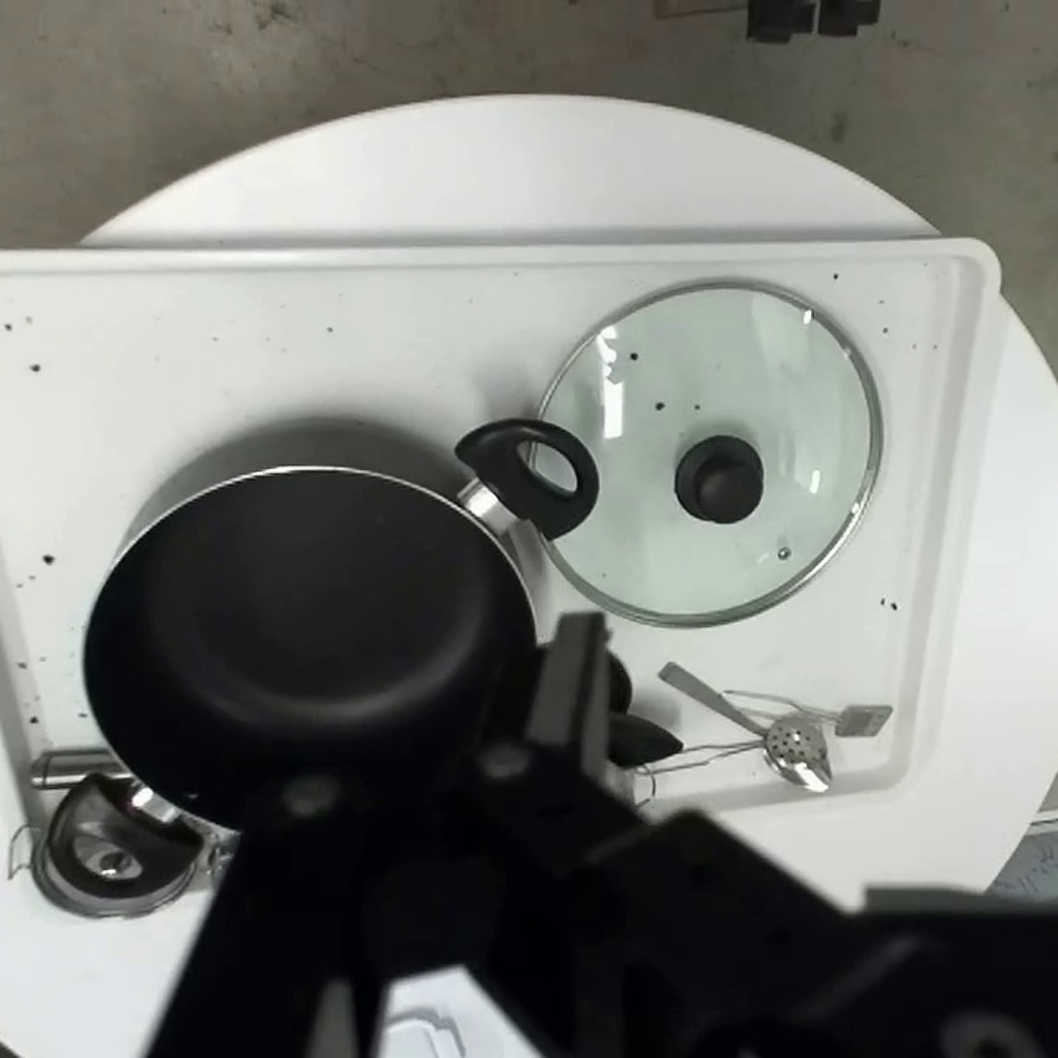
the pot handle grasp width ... 7.2 cm
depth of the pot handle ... 59.6 cm
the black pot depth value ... 71.3 cm
